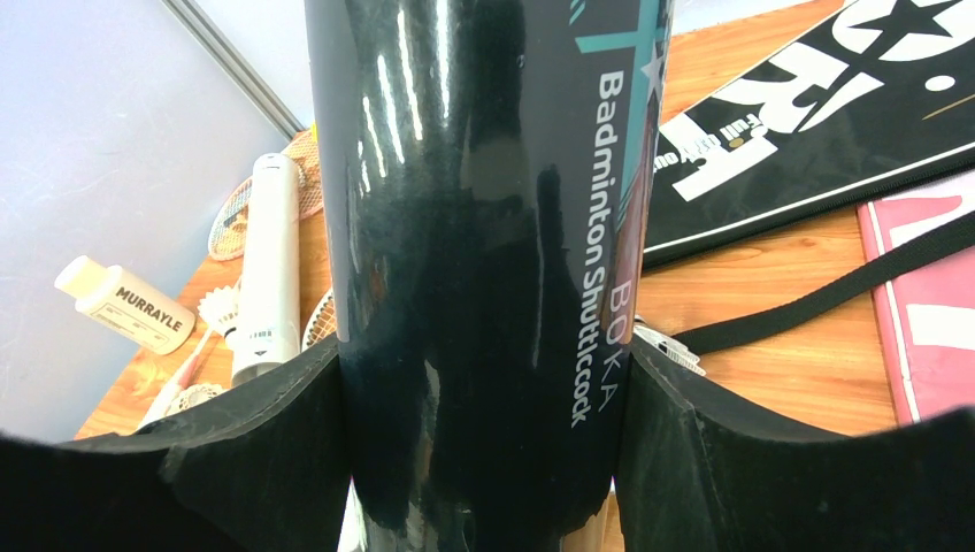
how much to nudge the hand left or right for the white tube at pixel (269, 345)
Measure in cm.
I'd say 21 cm left.
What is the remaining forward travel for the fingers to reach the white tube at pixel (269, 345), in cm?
It's 18 cm.
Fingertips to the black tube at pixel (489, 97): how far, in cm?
Distance is 9 cm.
